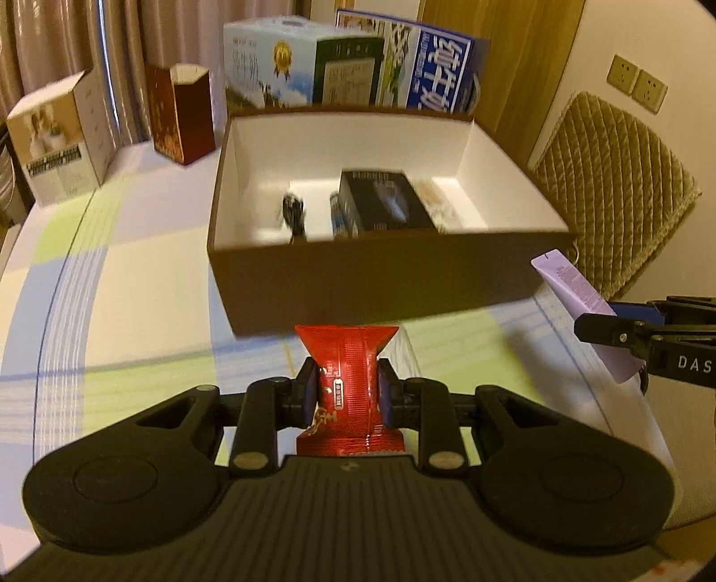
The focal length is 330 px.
- the checked tablecloth at pixel column 148, row 287 depth estimate: 12.7 inches.
- foreground pick, the red packet at pixel column 347, row 381 vs the quilted chair at pixel column 613, row 179: The red packet.
- camera range to pixel column 519, row 24: 20.5 inches.
- depth at pixel column 363, row 285: 10.6 inches.
- distant one of pixel column 406, row 329, the brown box at pixel column 372, row 287: Pixel column 406, row 329.
- sensor-to-pixel column 258, row 109 distance: 14.1 inches.
- depth reading for pixel column 528, row 225: 14.0 inches.
- closest between pixel column 216, row 95 and pixel column 203, row 44: Pixel column 203, row 44.
